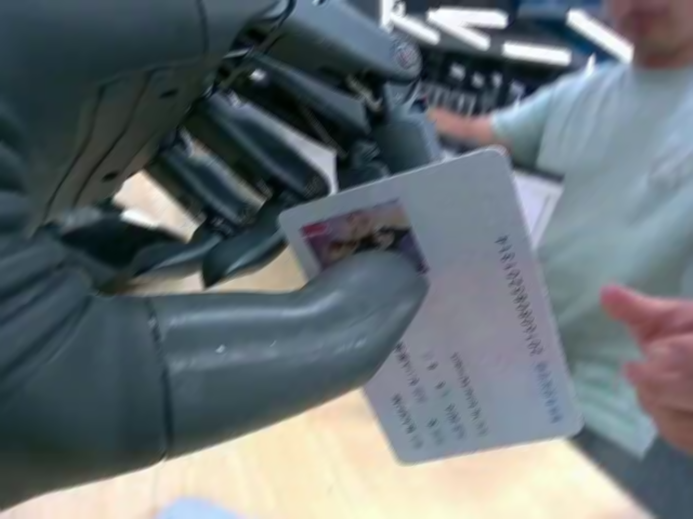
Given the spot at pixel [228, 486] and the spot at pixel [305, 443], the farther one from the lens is the spot at pixel [305, 443].
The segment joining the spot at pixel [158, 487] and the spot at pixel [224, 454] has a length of 2.0 in.
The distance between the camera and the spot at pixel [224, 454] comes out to 13.7 in.
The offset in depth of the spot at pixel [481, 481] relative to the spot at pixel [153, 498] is 3.5 in.
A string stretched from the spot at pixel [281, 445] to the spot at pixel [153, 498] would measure 3.9 in.
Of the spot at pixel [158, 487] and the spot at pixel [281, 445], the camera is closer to the spot at pixel [158, 487].
